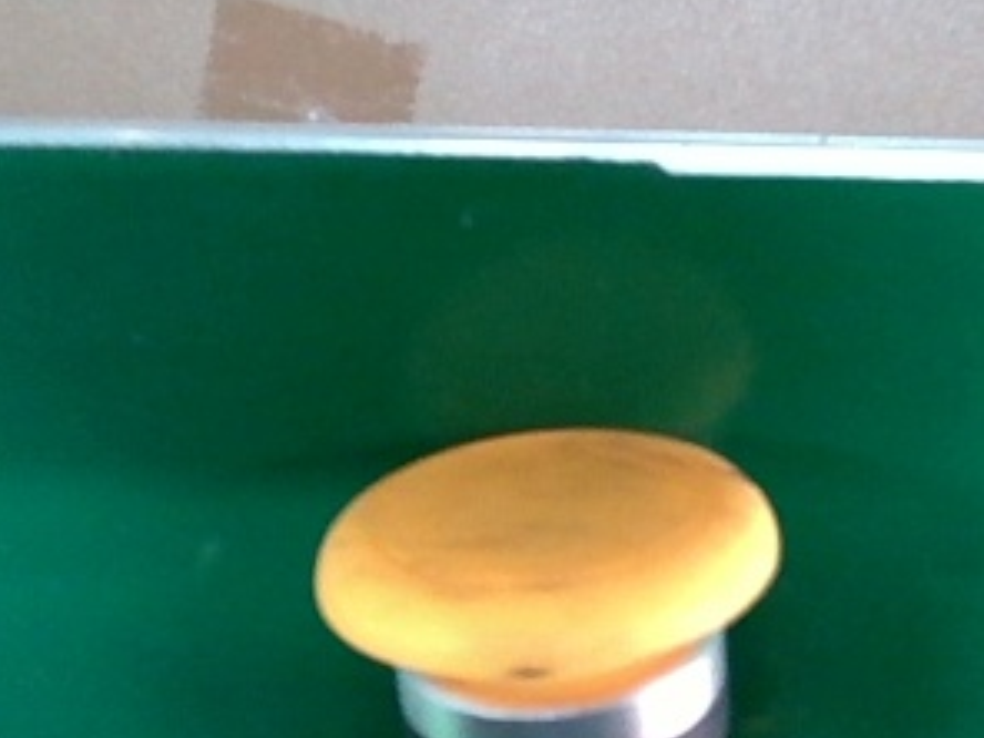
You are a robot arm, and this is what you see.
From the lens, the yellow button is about 4.4 inches away.
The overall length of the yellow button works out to 1.6 inches.
